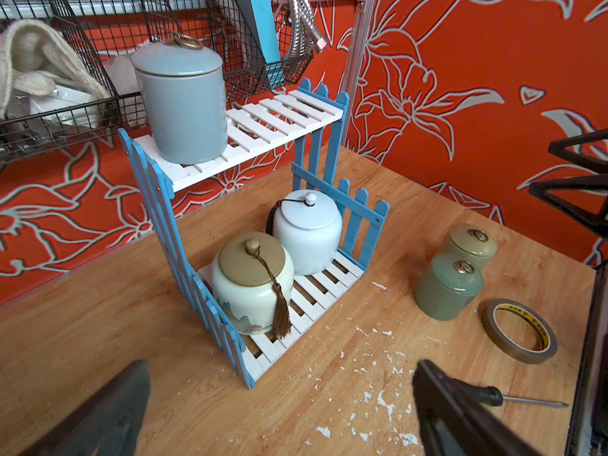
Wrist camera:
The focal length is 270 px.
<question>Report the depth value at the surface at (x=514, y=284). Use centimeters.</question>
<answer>57.5 cm</answer>
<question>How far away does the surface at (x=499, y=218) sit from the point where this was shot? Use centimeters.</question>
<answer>77.3 cm</answer>
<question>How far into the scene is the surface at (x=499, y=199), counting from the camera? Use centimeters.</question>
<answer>75.2 cm</answer>
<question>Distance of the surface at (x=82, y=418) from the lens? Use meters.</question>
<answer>0.064 m</answer>
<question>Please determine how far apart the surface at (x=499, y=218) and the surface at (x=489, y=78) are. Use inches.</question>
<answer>13.2 in</answer>
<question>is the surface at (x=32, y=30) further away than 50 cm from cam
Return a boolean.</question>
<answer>false</answer>
